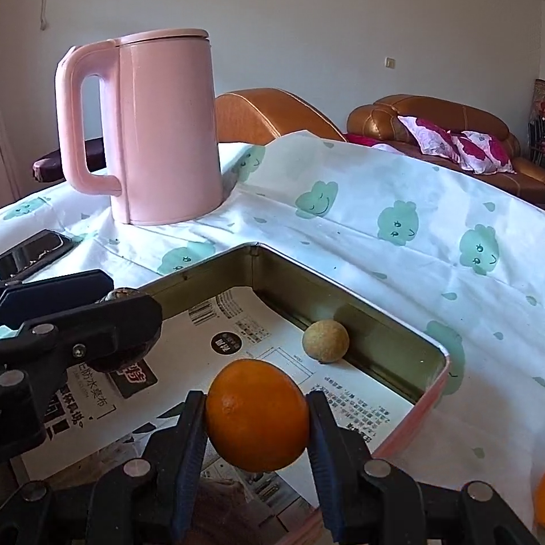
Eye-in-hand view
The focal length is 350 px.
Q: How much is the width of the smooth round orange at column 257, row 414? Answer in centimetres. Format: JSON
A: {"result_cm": 3.1}
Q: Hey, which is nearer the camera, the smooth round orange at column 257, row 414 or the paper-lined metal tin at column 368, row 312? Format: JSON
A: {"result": "smooth round orange"}
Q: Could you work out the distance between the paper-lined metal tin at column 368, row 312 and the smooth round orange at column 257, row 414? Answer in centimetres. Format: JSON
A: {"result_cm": 10.5}
